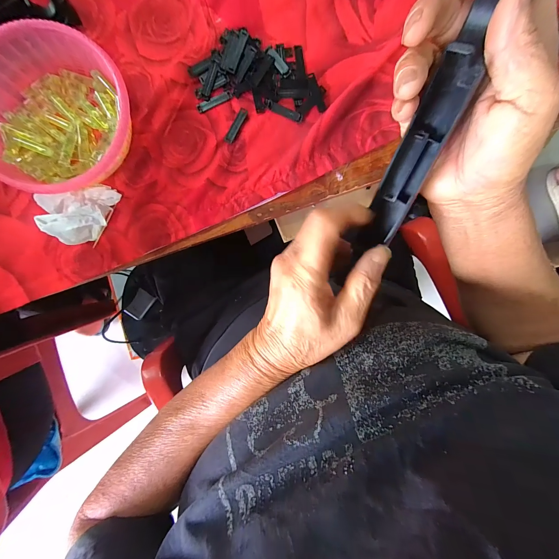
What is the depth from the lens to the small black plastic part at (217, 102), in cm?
31.9
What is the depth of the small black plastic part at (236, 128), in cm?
32.1
